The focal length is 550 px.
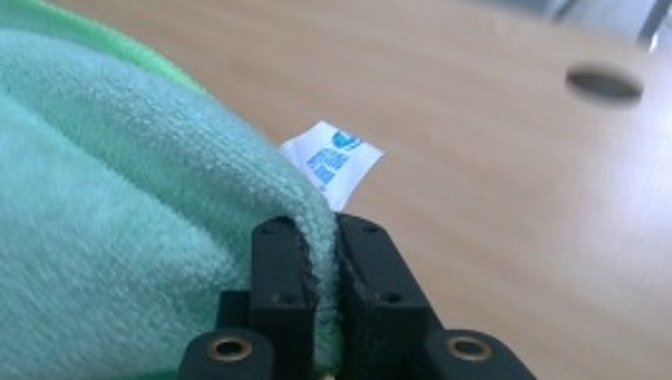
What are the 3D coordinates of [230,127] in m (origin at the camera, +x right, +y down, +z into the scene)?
(-0.020, -0.012, 0.101)

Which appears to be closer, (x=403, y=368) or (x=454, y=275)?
(x=403, y=368)

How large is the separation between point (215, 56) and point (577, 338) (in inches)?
11.58

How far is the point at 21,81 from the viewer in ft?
0.364

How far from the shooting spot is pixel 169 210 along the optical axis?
0.319 ft

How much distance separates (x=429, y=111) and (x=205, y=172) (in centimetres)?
28.3

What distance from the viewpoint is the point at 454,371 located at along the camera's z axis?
6.5 cm

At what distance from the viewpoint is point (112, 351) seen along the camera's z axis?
0.091m

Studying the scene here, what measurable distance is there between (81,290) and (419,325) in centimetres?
5.7

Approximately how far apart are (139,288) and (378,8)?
0.426 metres

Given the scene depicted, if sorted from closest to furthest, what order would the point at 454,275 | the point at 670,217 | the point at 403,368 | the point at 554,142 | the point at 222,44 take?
the point at 403,368, the point at 454,275, the point at 670,217, the point at 554,142, the point at 222,44

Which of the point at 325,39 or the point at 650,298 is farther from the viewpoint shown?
the point at 325,39

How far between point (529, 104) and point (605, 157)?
6.1cm

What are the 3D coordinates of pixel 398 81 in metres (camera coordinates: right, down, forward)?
(0.042, -0.074, 0.389)

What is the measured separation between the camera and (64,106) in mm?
105

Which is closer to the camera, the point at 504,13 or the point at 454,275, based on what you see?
the point at 454,275

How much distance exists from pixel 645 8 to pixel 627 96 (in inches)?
73.05

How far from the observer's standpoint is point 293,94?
1.204 ft

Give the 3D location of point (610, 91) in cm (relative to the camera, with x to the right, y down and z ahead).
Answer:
(18.4, -6.6, 40.0)

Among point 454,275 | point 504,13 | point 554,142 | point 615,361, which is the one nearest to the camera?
point 615,361

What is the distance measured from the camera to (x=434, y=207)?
0.295 meters

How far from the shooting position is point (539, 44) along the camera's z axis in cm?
44.7

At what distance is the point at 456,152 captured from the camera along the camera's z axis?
0.333 meters
